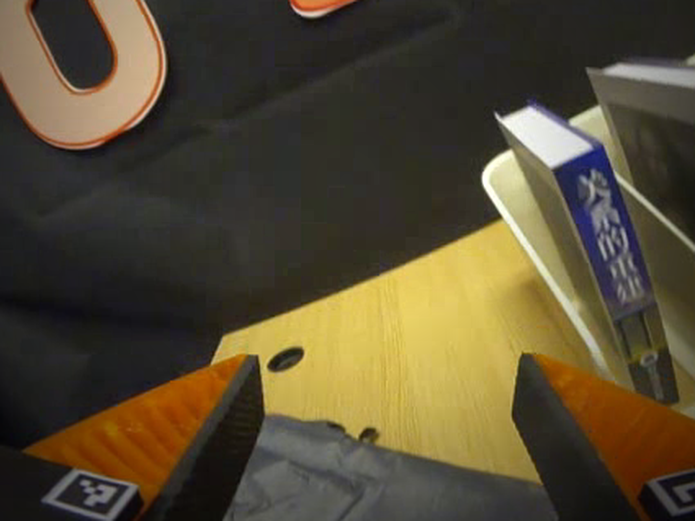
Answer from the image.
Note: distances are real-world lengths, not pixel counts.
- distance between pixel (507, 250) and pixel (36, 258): 73.1cm
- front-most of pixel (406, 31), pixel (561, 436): pixel (561, 436)
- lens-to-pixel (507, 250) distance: 67.1cm
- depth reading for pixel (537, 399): 13.4cm
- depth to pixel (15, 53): 60.7cm
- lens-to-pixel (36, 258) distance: 76.6cm
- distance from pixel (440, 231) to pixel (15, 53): 70.4cm
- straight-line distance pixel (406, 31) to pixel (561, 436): 62.0cm
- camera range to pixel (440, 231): 74.0cm
